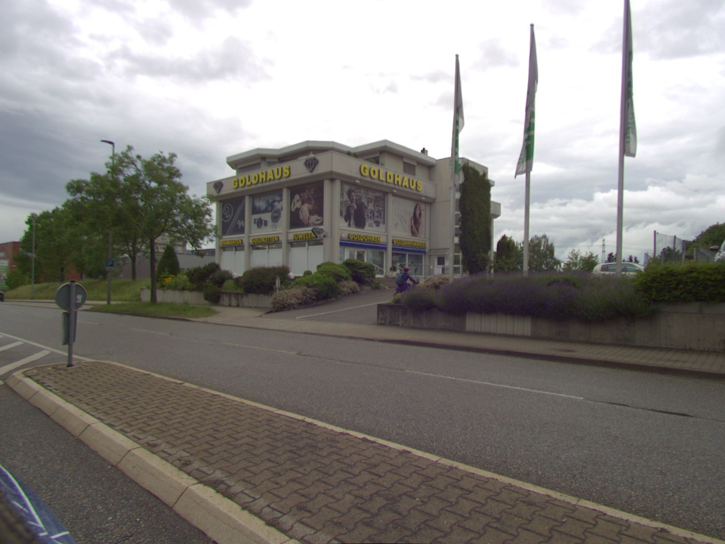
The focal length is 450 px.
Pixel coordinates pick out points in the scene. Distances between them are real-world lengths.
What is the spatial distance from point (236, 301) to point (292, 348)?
21.1m

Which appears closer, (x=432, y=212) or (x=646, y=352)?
(x=646, y=352)

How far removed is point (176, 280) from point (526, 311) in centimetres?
3276

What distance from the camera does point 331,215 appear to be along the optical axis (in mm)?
33298

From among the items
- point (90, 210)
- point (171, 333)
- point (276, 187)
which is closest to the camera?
point (171, 333)

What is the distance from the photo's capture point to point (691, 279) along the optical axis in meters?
9.44

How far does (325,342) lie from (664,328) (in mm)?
8112

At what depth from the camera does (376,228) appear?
1457 inches

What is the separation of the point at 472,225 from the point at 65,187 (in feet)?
102

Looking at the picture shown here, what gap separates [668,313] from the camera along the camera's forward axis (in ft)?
32.0

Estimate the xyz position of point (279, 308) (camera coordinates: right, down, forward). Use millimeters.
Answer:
(-4030, 1740, 22379)

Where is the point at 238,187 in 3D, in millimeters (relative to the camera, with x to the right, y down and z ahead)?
(-10886, -7189, 40170)

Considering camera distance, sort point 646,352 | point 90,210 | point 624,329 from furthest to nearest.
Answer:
point 90,210, point 624,329, point 646,352

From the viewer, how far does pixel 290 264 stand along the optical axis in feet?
120

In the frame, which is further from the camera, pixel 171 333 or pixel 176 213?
pixel 176 213

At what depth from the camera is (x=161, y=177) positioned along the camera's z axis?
23.9m

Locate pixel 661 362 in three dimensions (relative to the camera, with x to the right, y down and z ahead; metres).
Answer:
(5.60, 1.65, 8.23)

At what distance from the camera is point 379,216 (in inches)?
1464

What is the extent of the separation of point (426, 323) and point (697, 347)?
6961 mm

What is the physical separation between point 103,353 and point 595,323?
11286 mm

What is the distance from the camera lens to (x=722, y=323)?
910 cm

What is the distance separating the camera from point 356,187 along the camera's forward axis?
35.3 metres

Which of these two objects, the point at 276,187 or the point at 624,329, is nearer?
the point at 624,329
